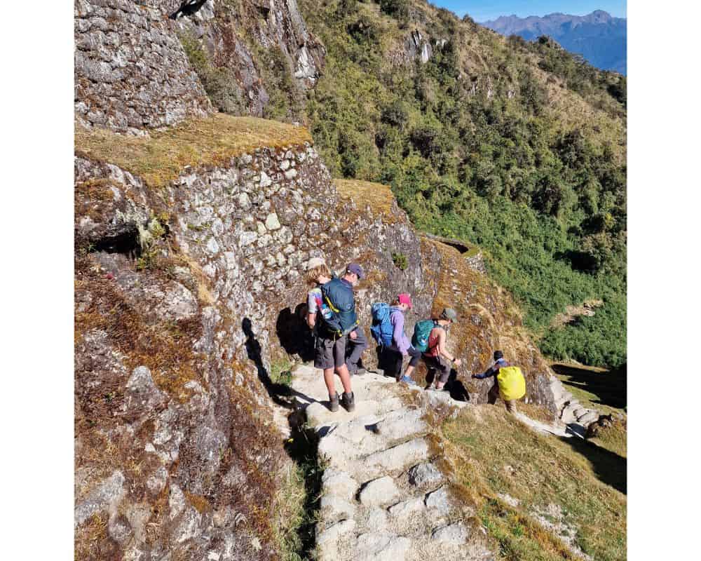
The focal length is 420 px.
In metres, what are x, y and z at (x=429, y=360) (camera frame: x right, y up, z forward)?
(1.67, -1.70, 8.90)

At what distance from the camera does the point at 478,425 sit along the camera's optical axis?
7.81m

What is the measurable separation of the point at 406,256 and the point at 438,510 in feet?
30.5

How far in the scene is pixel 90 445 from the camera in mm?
4105

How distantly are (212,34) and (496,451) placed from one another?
64.1ft

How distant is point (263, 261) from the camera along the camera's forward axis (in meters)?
9.30

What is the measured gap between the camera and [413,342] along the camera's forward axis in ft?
28.2

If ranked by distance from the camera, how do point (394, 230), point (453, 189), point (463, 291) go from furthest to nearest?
point (453, 189), point (463, 291), point (394, 230)

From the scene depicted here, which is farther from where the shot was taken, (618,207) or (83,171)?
(618,207)

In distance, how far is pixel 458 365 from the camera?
1243cm

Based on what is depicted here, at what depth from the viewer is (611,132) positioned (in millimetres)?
44219

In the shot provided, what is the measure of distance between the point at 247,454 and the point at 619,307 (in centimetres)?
3111

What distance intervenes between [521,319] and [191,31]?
72.3 ft

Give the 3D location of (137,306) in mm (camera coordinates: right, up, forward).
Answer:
(-2781, -333, 5473)

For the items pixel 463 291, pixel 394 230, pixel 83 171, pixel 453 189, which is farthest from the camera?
pixel 453 189

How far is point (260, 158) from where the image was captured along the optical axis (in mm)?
9734

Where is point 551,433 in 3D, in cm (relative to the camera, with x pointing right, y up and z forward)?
(467, -355, 977)

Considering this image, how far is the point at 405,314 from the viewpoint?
1347cm

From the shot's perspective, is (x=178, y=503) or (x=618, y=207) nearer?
(x=178, y=503)

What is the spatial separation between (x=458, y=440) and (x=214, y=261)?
212 inches

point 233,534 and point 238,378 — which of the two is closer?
point 233,534

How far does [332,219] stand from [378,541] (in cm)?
800

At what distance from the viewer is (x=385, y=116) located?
3584 centimetres
